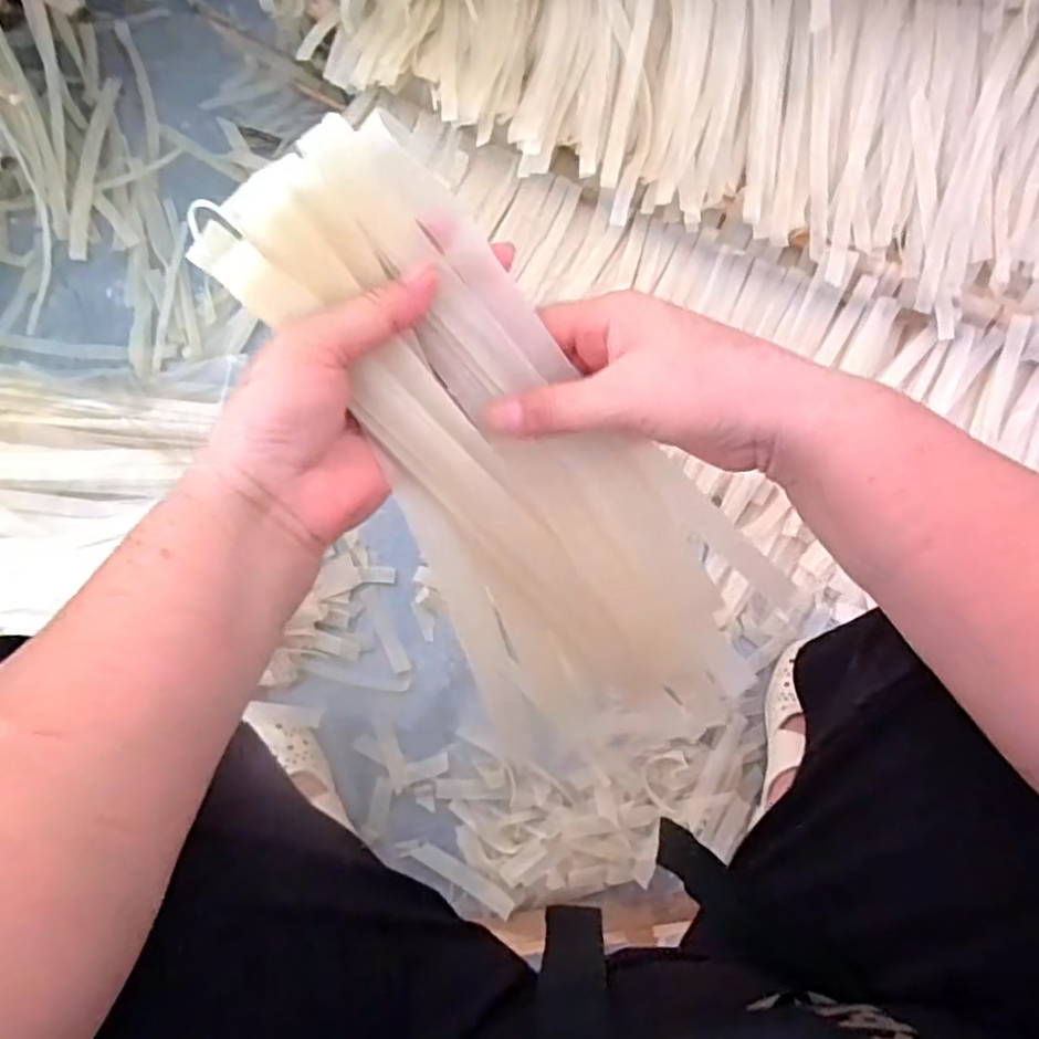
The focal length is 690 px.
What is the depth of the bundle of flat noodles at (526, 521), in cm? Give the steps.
Edges: (310, 129), (710, 726)
Actual size: about 32.9 cm
Apparent size = sqrt((710 - 310)^2 + (726 - 129)^2) = 719 px
Distance from the camera = focal length * actual size / apparent size = 690 * 32.9 / 719 = 31.6 cm
